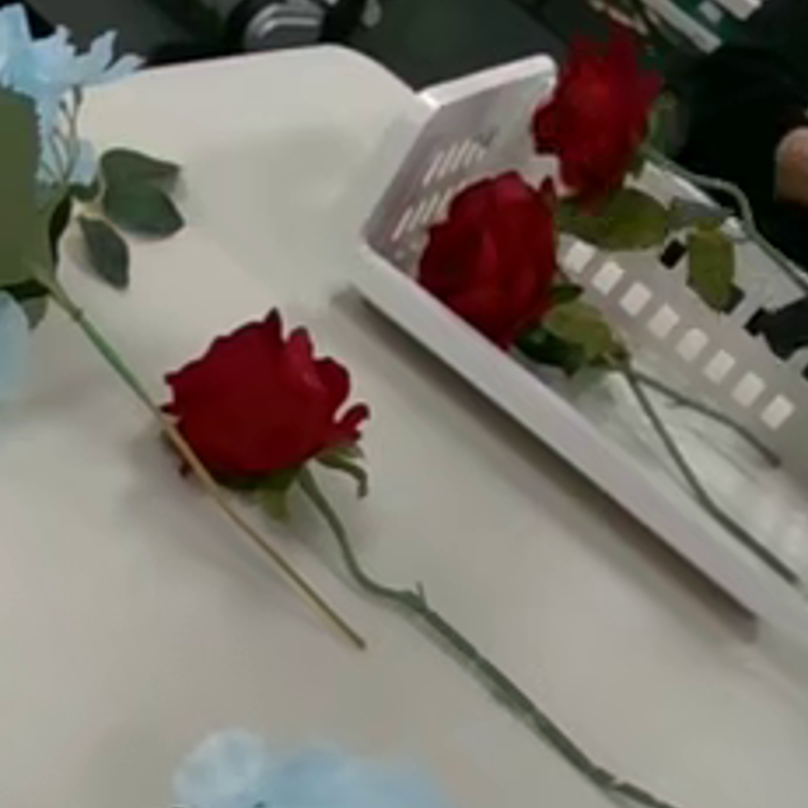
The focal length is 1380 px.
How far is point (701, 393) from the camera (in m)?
0.96
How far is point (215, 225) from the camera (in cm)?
77.7
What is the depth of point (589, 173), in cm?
82.6
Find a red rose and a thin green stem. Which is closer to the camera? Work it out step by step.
Red rose: pixel (494, 260), depth ≈ 75.7 cm
Thin green stem: pixel (417, 610), depth ≈ 61.3 cm
Compare the depths: 61.3 < 75.7
Closer: thin green stem
